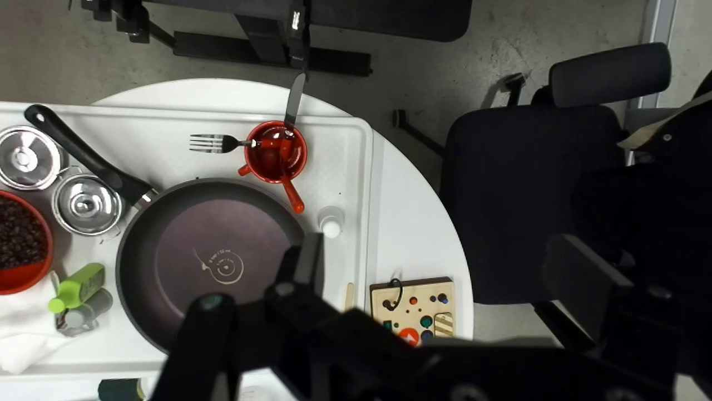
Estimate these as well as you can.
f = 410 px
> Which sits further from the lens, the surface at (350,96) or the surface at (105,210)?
The surface at (350,96).
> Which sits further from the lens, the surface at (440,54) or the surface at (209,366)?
The surface at (440,54).
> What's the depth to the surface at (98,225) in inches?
24.7 in.
